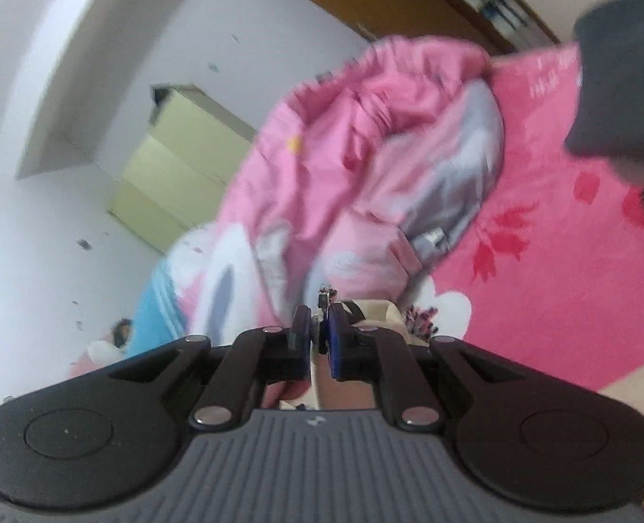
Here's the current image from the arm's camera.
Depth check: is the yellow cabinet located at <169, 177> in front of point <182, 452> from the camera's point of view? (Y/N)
N.
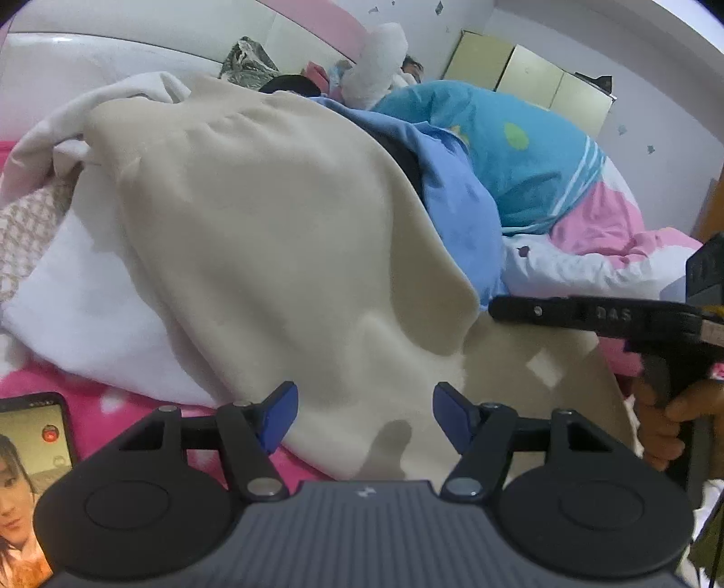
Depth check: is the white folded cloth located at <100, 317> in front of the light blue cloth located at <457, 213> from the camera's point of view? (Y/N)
Y.
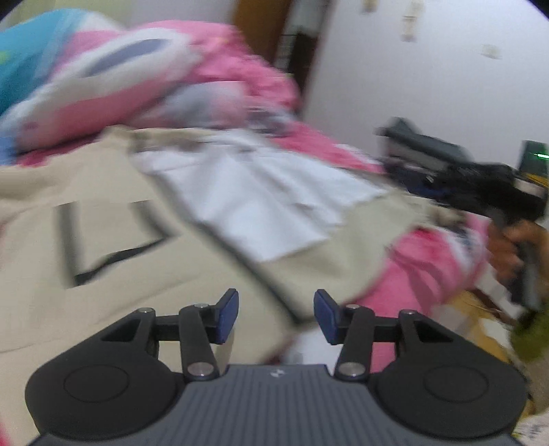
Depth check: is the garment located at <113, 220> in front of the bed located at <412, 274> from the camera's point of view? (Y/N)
Y.
